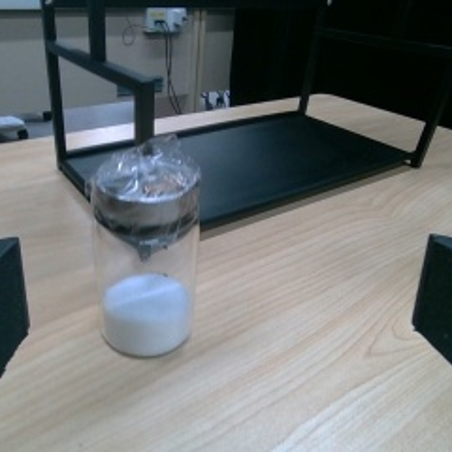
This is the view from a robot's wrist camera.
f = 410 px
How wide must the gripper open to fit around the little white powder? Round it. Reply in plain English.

Something like 5 cm.

